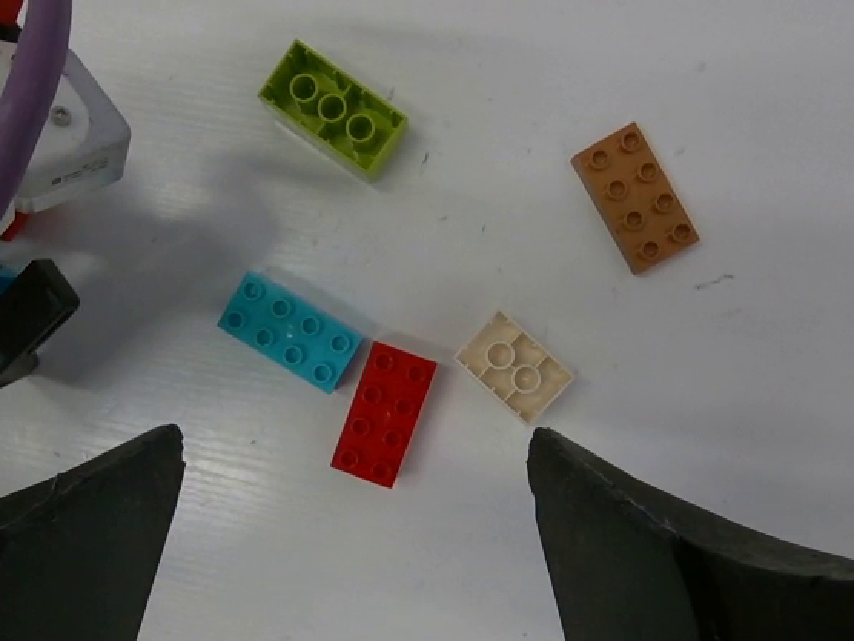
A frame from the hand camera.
A tray lid slides in from the camera's right side. Which is hidden last: the blue brick at 264,315 or the red studded plastic brick at 395,383? Answer in JSON. -> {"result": "the blue brick"}
Counting the blue brick at 264,315 and the red studded plastic brick at 395,383, how many lie further left in the image than the red studded plastic brick at 395,383: none or one? Answer in JSON. -> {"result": "one"}
